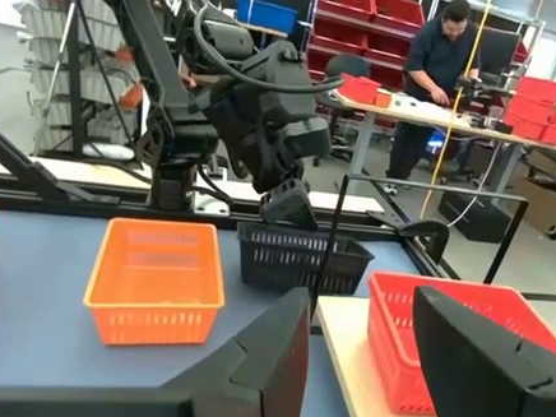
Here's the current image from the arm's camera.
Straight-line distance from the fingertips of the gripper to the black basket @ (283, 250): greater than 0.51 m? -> No
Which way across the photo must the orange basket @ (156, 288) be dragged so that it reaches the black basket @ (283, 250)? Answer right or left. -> Right
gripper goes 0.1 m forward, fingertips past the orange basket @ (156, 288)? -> No
